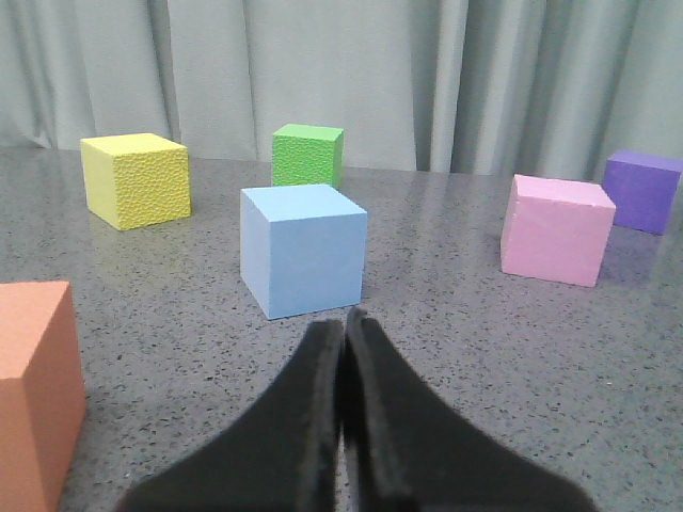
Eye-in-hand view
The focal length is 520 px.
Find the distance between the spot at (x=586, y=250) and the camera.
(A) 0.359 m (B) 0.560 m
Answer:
(A) 0.359 m
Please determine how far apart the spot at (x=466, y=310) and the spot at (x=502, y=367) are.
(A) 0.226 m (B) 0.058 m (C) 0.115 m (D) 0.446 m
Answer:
(B) 0.058 m
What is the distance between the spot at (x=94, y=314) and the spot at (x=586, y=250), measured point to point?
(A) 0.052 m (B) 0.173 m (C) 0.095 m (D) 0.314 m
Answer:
(D) 0.314 m
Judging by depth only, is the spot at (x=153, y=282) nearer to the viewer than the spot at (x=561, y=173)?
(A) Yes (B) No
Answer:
(A) Yes
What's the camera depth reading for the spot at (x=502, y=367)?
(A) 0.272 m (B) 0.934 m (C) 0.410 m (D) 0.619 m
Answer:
(A) 0.272 m
